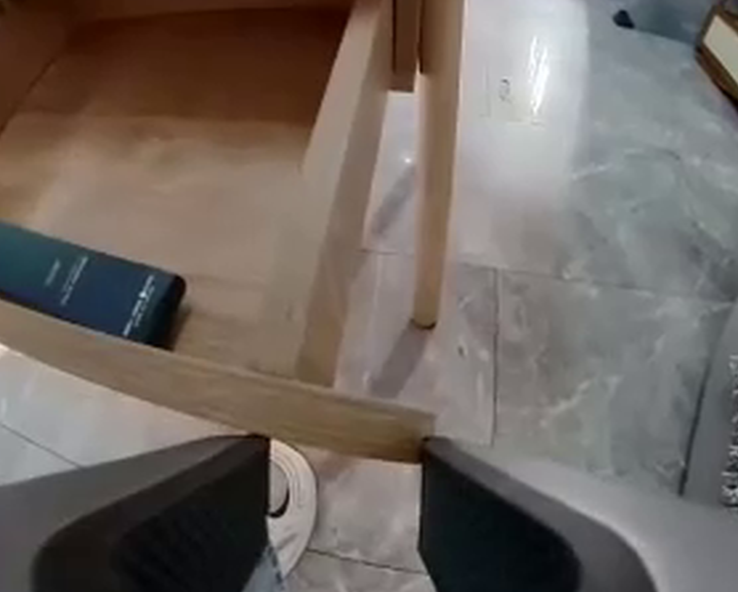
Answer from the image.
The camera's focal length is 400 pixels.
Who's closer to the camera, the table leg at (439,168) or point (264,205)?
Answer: Point (264,205).
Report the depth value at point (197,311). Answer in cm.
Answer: 19.2 centimetres.
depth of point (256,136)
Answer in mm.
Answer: 230 millimetres.
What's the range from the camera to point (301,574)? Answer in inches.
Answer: 14.7 inches.
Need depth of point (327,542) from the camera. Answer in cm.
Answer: 39.1 centimetres.
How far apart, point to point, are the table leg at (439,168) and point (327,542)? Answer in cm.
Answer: 39.1 centimetres.
